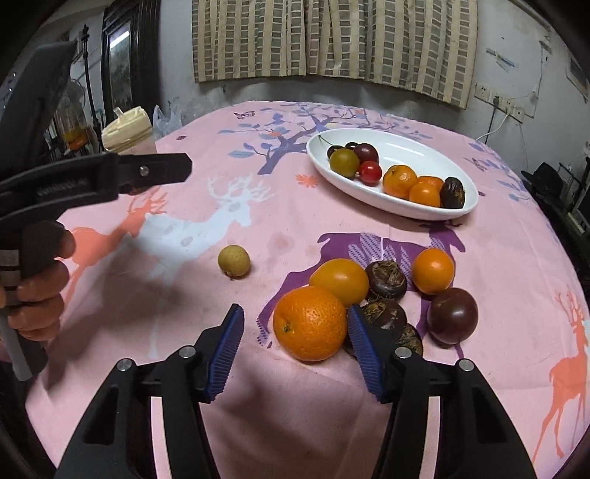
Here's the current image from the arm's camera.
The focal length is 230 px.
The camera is 15 centimetres above the table.
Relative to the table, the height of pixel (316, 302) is 4 centimetres.
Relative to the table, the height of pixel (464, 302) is 3 centimetres.
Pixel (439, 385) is 7 centimetres above the table.
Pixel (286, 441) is 0 centimetres above the table.
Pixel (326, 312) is 4 centimetres above the table.
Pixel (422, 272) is 2 centimetres above the table.
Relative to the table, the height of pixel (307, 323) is 4 centimetres.
